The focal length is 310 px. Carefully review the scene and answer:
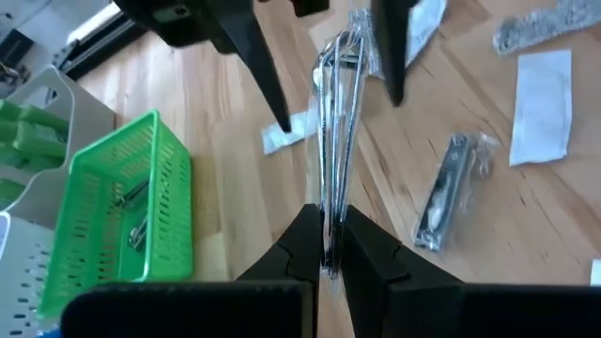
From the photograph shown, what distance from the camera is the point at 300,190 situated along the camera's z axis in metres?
0.241

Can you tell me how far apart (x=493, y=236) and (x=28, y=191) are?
35.9cm

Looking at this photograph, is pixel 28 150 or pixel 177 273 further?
pixel 28 150

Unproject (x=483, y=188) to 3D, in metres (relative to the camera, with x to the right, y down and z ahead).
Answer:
(0.111, 0.010, 0.186)

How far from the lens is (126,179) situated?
0.323 metres

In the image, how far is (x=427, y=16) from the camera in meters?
0.251

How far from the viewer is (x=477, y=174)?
190 mm

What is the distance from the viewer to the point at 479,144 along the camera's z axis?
7.76 inches

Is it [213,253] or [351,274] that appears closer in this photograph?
[351,274]

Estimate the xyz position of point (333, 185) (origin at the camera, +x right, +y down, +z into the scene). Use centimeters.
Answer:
(0.9, 0.4, 9.2)

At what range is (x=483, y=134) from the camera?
19.9 centimetres

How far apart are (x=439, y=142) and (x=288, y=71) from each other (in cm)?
16.3

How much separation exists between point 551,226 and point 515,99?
85 mm

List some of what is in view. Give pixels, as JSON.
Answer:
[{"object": "clear packet", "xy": [336, 112]}]

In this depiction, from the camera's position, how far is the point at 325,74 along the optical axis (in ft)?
0.317

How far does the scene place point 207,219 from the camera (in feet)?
0.883

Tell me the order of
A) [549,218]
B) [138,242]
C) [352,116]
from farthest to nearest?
[138,242]
[549,218]
[352,116]

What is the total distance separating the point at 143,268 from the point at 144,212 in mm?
58
